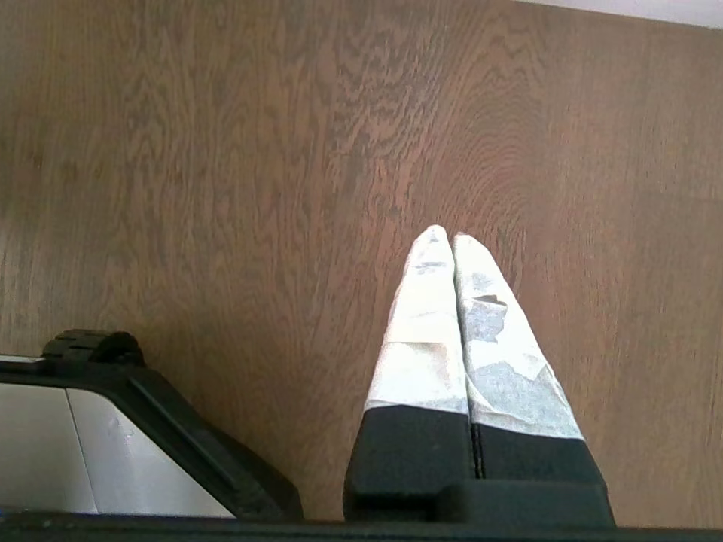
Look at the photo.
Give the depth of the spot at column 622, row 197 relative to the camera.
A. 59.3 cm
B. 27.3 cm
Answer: A
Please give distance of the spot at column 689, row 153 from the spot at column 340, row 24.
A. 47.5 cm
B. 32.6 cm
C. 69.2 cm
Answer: A
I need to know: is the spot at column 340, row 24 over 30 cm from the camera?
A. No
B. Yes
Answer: B
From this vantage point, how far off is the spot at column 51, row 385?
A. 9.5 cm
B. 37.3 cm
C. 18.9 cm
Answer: B
